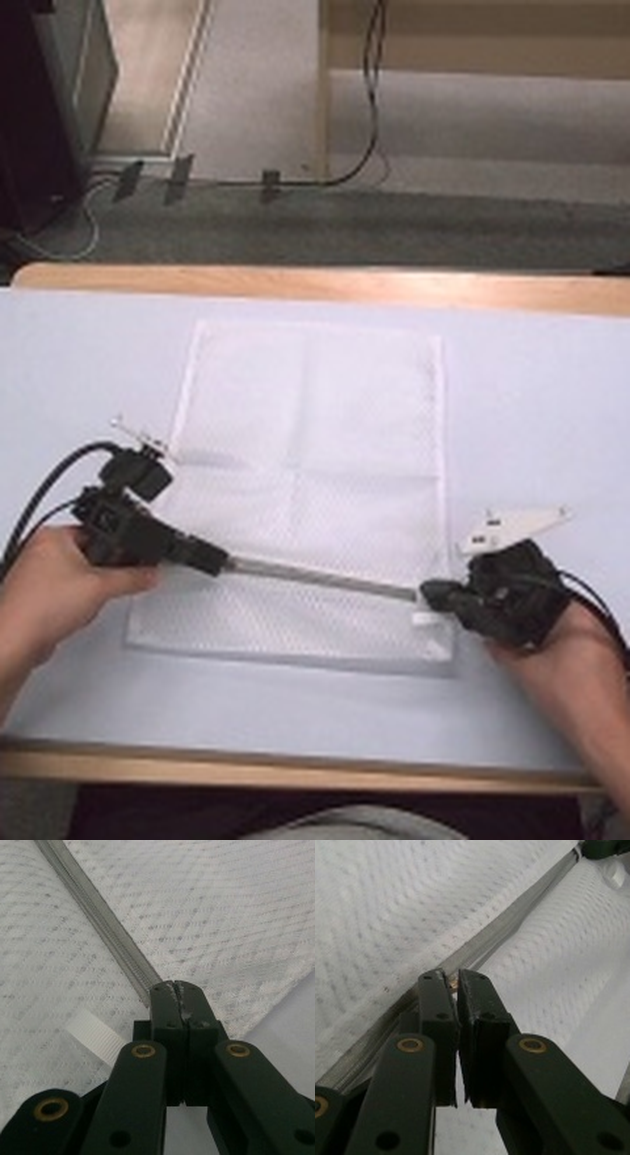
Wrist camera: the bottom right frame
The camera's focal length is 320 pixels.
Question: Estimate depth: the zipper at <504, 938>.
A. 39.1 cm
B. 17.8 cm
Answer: B

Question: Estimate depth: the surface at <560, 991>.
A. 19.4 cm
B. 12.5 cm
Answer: A

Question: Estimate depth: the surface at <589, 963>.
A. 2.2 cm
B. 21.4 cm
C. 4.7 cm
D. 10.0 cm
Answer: B

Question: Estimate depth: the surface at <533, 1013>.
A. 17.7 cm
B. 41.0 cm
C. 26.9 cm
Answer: A

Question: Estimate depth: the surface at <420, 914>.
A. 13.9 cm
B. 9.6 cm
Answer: A

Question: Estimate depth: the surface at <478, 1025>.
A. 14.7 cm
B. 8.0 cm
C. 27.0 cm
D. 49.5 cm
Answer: B

